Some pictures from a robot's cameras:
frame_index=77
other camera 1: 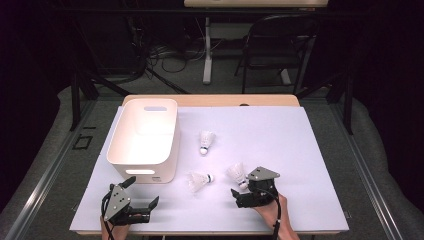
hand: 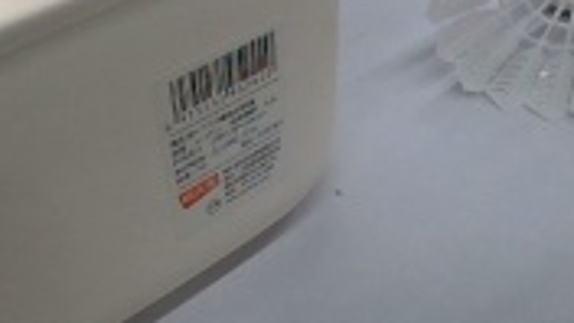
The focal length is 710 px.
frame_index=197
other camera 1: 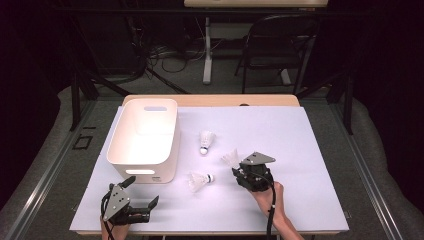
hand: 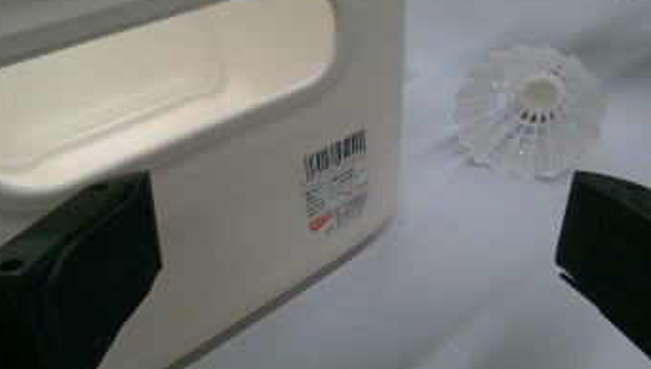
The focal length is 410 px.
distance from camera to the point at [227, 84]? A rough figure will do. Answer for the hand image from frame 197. roughly 318 mm
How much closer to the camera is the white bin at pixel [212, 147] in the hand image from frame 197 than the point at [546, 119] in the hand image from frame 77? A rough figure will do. 105 mm
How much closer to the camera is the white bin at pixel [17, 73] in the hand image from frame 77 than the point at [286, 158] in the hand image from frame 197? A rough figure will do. 21 mm
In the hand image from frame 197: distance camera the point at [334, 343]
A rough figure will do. roughly 147 mm
